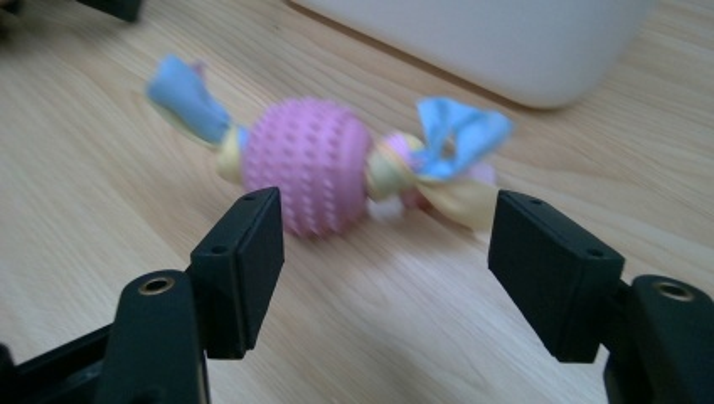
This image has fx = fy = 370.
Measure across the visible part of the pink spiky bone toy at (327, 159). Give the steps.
True span ≈ 12.4 cm
Edge pixels: (193, 139), (490, 185)
Span in pixels = √((490 − 193)² + (185 − 139)²) = 301 px
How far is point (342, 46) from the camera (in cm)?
25.3
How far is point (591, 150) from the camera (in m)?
0.200
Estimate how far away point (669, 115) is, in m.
0.215
